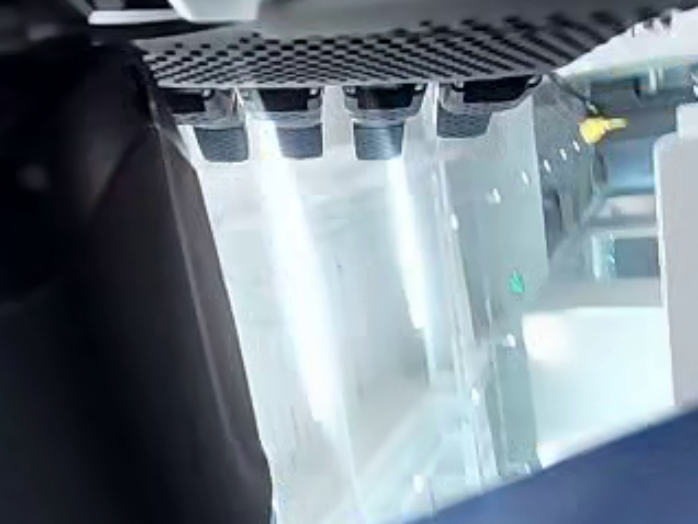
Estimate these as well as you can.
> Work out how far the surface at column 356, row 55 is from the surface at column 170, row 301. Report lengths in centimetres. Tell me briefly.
4.0 centimetres or so.
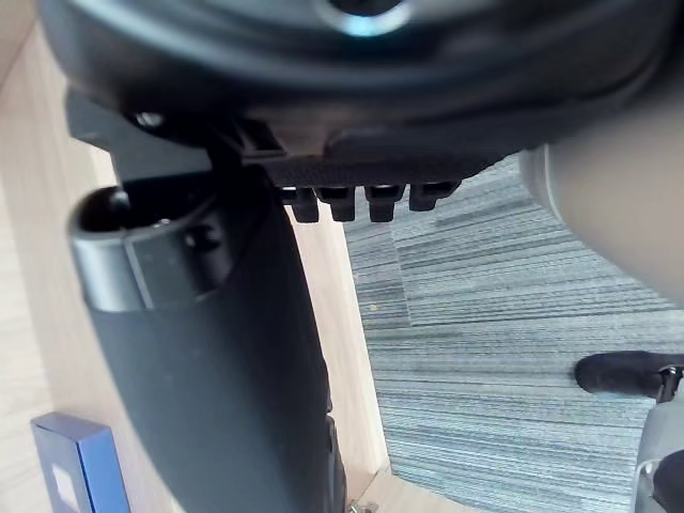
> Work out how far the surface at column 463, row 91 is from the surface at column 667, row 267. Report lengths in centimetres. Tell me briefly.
5.4 centimetres or so.
